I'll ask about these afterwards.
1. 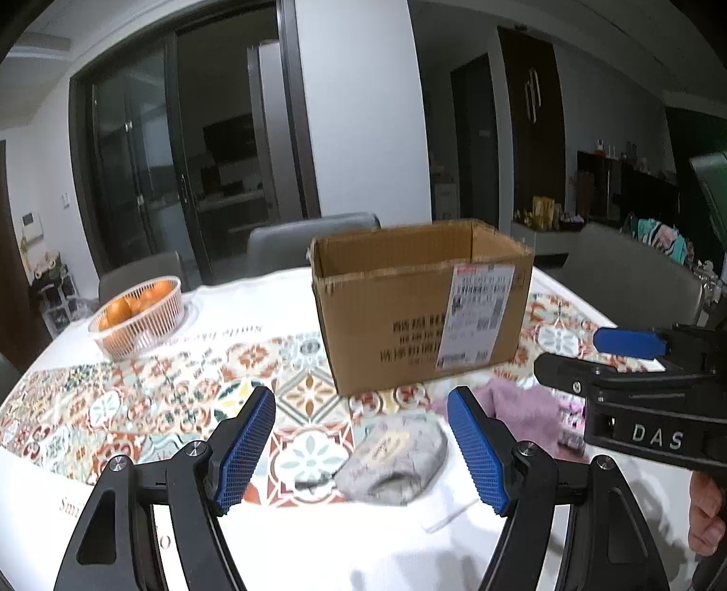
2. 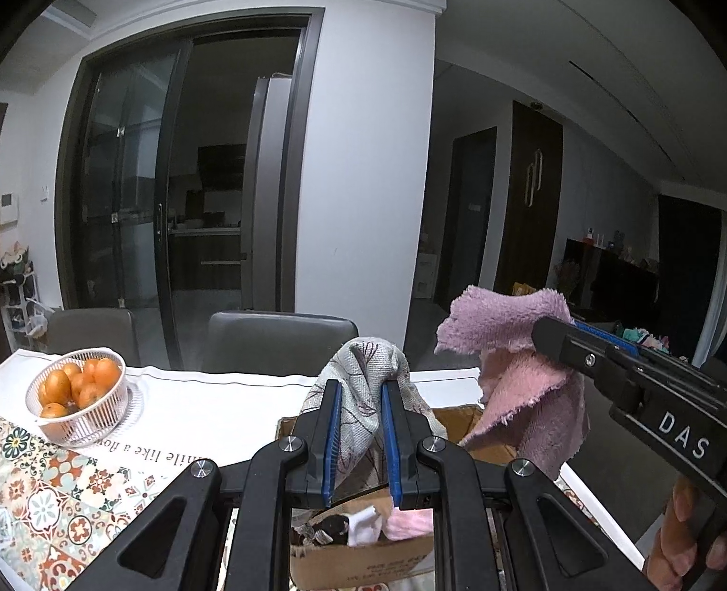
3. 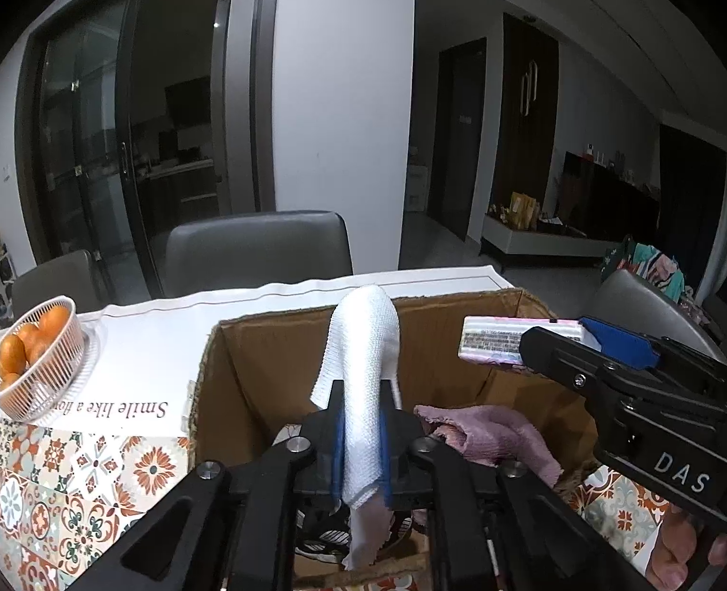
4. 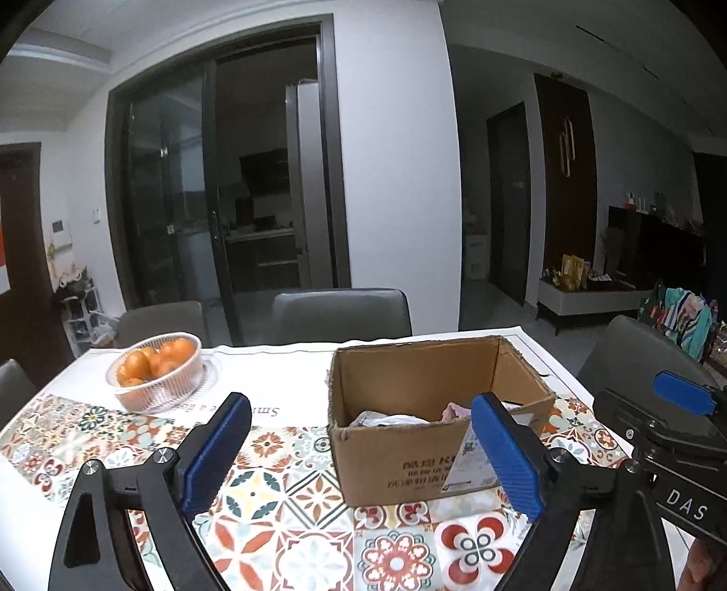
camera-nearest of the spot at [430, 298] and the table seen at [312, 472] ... the table seen at [312, 472]
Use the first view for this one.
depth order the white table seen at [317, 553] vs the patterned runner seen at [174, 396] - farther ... the patterned runner
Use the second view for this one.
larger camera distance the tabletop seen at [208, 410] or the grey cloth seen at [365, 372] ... the tabletop
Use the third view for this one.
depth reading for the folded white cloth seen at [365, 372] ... 10.0 centimetres
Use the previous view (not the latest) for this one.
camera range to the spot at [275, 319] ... 17.2 centimetres
